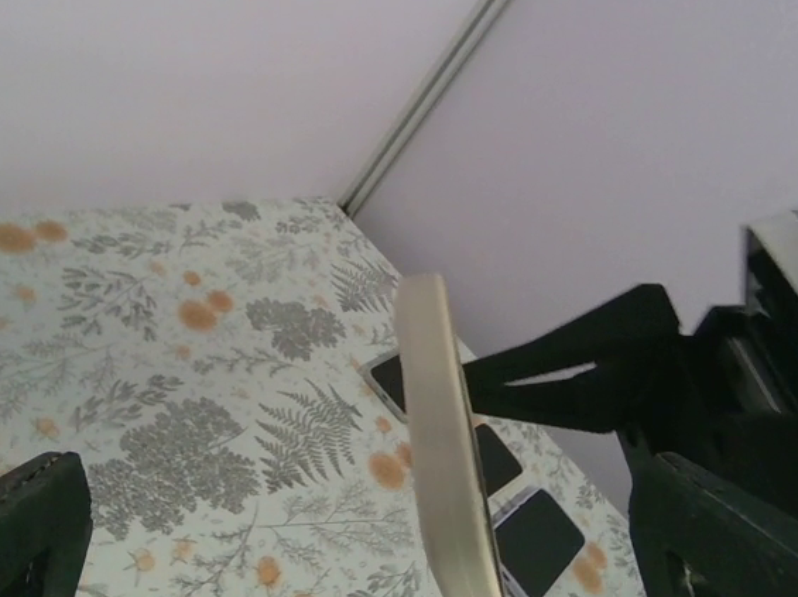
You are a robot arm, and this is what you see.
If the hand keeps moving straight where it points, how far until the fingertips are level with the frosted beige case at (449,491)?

1.5 cm

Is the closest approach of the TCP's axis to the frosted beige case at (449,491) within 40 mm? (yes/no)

Yes

